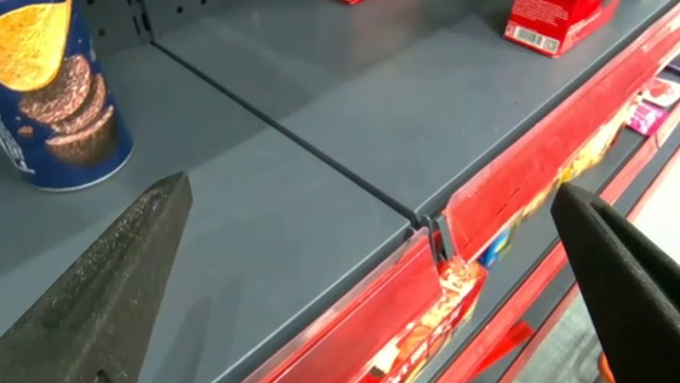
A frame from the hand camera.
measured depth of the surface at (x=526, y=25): 39.5 cm
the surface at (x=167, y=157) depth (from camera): 30.0 cm
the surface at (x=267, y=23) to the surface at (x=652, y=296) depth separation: 34.0 cm
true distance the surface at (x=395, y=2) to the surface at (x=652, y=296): 42.0 cm
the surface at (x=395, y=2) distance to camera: 45.8 cm
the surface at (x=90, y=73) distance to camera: 26.0 cm
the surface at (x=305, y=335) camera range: 21.6 cm
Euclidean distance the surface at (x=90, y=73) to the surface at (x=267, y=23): 20.2 cm
